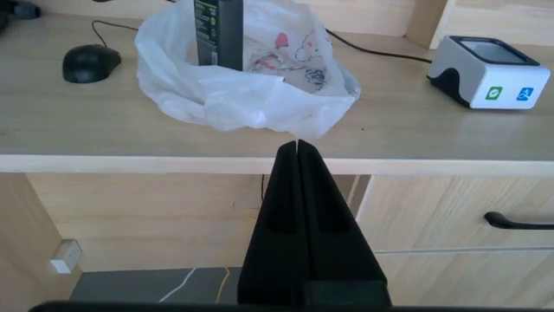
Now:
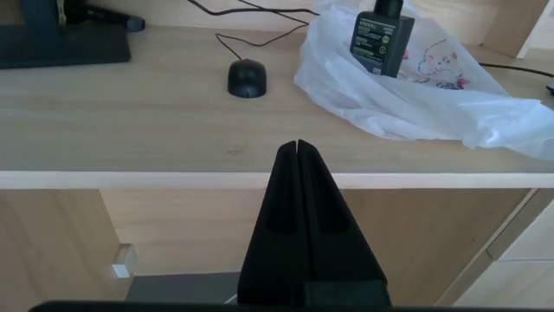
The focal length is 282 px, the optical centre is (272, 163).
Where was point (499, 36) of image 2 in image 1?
[418, 27]
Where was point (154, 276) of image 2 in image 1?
[102, 272]
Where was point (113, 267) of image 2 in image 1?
[52, 263]
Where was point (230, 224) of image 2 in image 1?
[171, 221]
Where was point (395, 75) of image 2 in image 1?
[236, 60]
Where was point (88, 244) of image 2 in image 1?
[14, 238]
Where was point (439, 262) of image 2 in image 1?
hidden
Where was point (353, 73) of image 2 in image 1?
[158, 54]
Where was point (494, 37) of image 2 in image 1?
[414, 28]
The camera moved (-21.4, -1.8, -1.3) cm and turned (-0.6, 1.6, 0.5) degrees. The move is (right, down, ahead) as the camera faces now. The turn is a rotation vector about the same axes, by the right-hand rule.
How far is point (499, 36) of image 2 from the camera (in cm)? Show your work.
In image 1: (418, 27)
Lens distortion: too large to triangulate
Depth by eye ≈ 62.0 cm
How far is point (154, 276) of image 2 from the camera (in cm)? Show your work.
In image 1: (102, 272)
Lens distortion: small
Corrected for the turn = (102, 272) rotated by (0.6, -1.6, -0.5) degrees = (93, 272)
Shift in x = 93 − 154 = -61 px
Pixels from centre = 93 − 272 = -179 px
Depth = (focal length × move right − pixels from centre × move ahead) / shift = (282 × (-21.4) − (-179) × (-1.3)) / (-61) = (-6034.8 − 232.7) / (-61) = -6267.5 / (-61) = 102.7 cm
